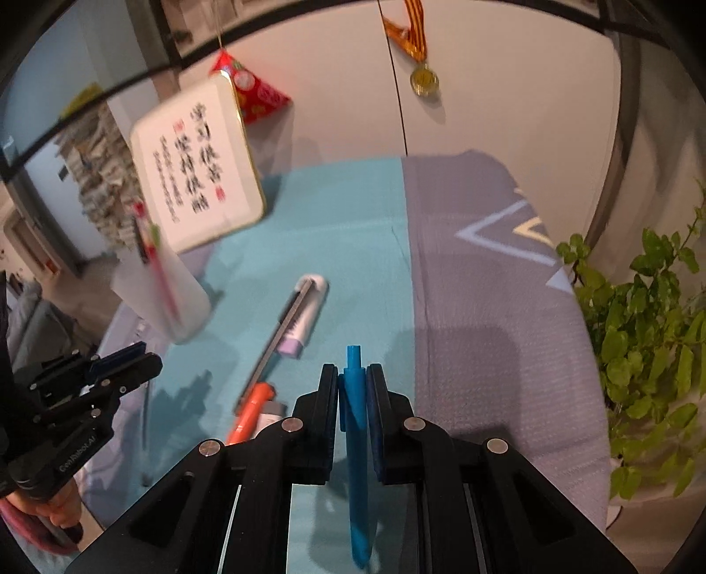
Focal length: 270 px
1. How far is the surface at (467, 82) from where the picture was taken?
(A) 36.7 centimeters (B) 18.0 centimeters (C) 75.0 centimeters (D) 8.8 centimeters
(A) 36.7 centimeters
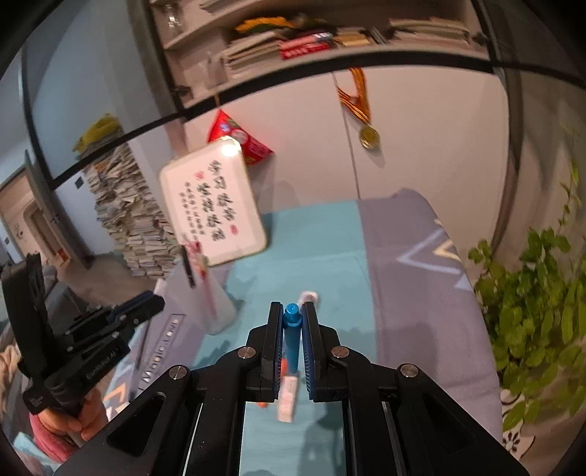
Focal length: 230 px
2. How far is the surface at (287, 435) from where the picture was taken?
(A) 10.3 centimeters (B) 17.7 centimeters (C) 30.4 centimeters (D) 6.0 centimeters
(B) 17.7 centimeters
